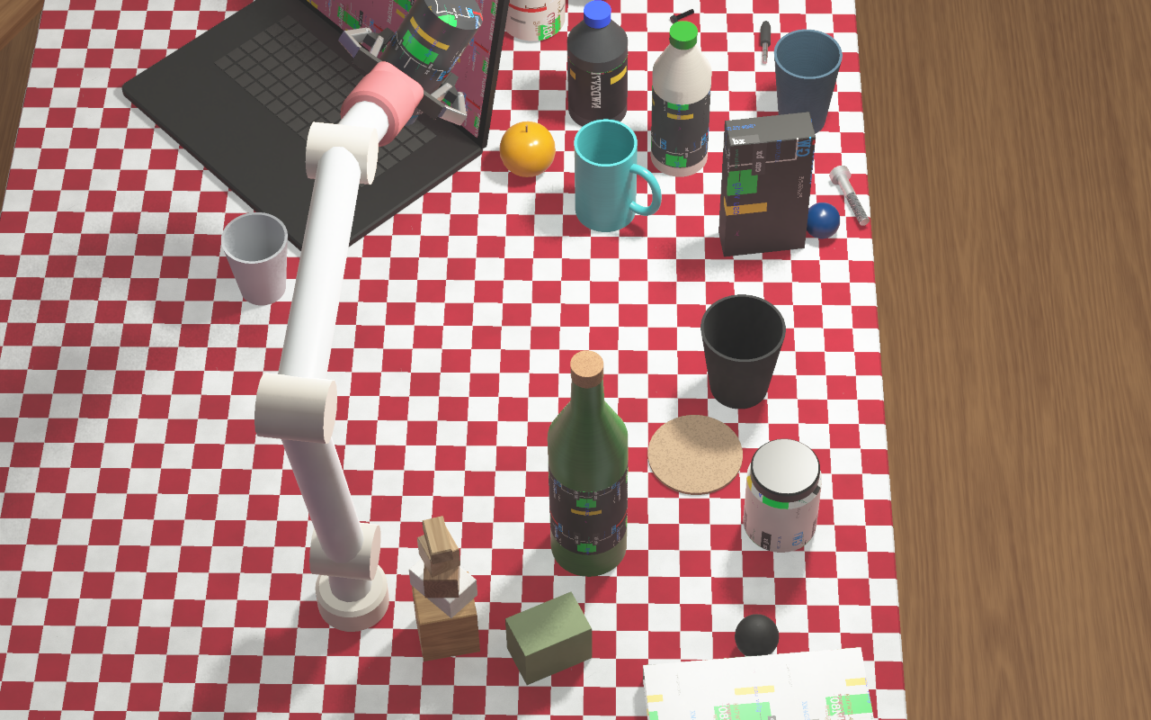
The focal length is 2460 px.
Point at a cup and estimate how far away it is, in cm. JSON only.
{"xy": [257, 256], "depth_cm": 265.5}
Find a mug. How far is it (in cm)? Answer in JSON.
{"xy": [609, 176], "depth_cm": 262.9}
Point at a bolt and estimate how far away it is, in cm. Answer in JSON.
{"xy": [843, 180], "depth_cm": 272.2}
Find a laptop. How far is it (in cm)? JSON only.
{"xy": [298, 80], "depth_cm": 282.6}
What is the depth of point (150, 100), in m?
2.811
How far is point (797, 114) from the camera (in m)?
2.560
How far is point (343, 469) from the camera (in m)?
2.517
